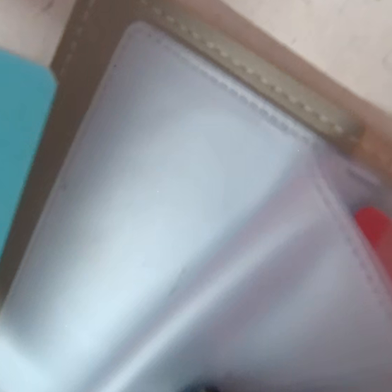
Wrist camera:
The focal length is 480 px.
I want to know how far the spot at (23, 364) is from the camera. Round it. Close to 12 cm.
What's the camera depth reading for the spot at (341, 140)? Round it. About 8 cm from the camera.
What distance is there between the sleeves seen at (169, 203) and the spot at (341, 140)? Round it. My estimate is 4 cm.
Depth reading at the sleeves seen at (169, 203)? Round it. It's about 10 cm away.
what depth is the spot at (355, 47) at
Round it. 8 cm from the camera.
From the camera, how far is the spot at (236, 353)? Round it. 9 cm from the camera.
